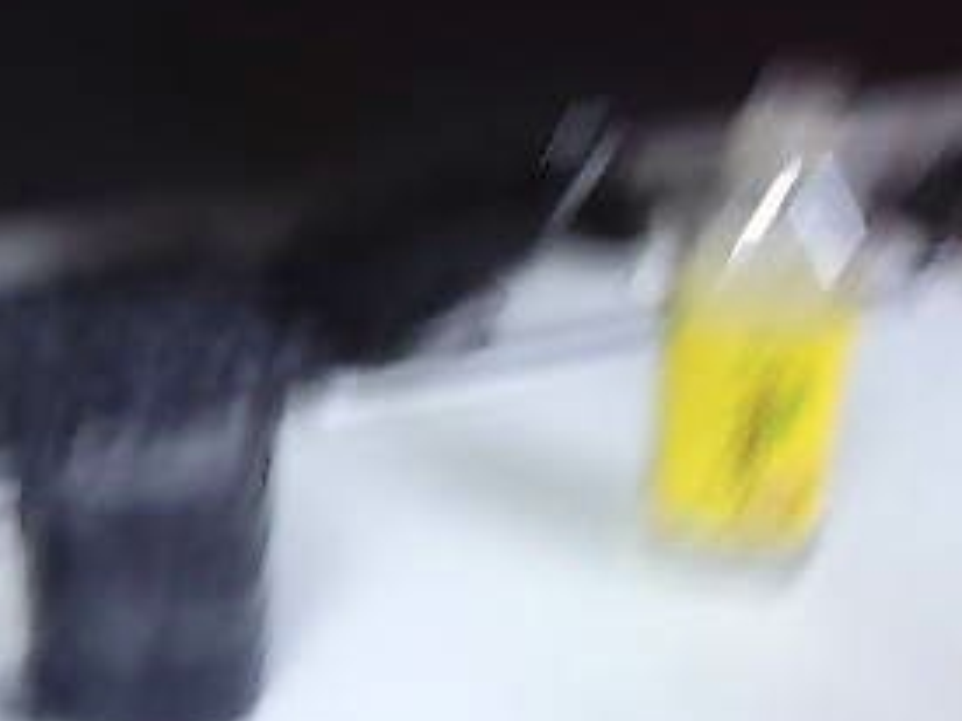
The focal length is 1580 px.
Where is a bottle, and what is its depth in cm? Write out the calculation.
Location: (760, 323)
Edge pixels: (674, 299), (853, 329)
Apparent size = √((853 - 674)² + (329 - 299)²) = 181 px
Actual size ≈ 5.5 cm
Depth = focal length × actual size / apparent size = 1580 × 5.5 / 181 = 48.0 cm
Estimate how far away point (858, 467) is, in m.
0.619
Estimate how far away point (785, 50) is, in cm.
70.3
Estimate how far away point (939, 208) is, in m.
0.892
